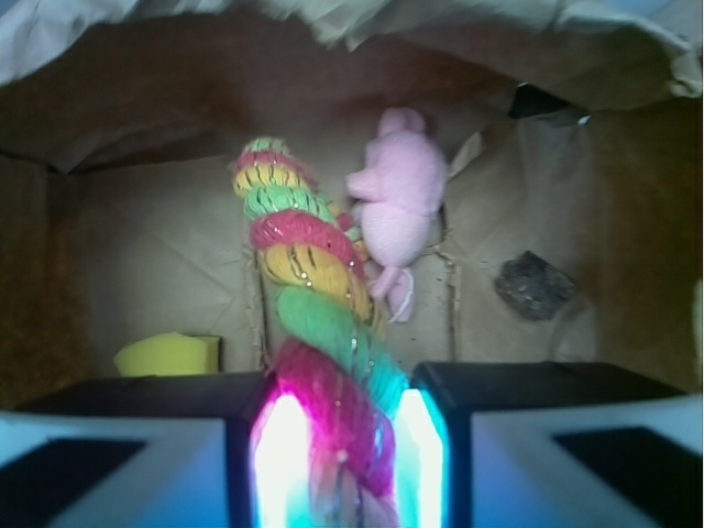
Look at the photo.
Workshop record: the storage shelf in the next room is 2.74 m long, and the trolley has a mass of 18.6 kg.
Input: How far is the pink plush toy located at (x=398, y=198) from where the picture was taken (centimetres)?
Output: The pink plush toy located at (x=398, y=198) has a depth from the camera of 17 cm.
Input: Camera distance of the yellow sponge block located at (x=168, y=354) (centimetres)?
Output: The yellow sponge block located at (x=168, y=354) has a depth from the camera of 18 cm.
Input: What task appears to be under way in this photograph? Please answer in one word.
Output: Grasping
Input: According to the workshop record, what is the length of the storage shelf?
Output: The storage shelf is 2.74 m long.
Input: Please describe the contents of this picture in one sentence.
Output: A gripper is positioned over a twisted multicolored rope-like item inside a brown container that also holds a pink plush toy, a yellow block and a dark, irregular lump.
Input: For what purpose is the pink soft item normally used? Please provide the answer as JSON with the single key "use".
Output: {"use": "playing"}
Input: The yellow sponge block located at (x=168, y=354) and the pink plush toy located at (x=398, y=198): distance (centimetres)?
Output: Taking depth into account, the yellow sponge block located at (x=168, y=354) and the pink plush toy located at (x=398, y=198) are 14 cm apart.
